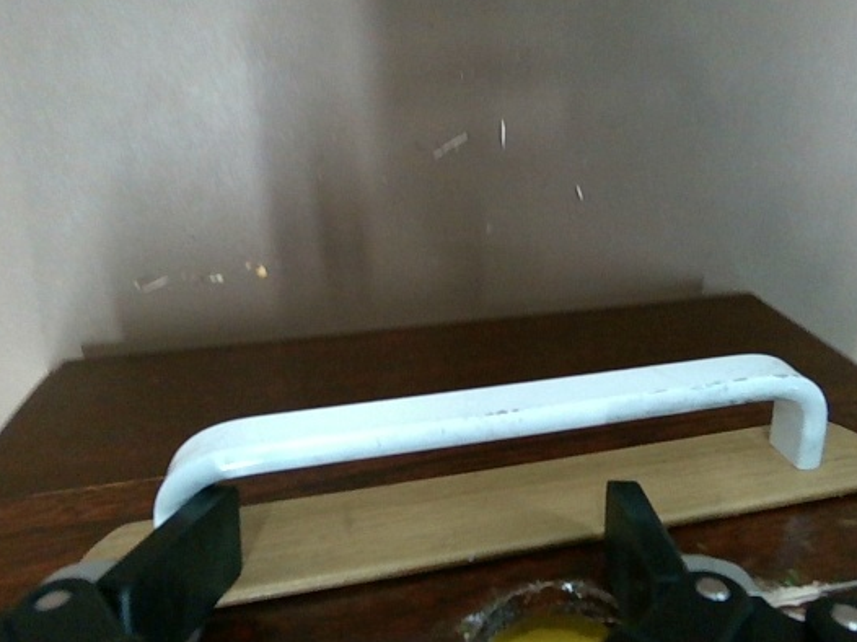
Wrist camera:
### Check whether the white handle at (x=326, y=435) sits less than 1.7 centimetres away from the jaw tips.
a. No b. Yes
a. No

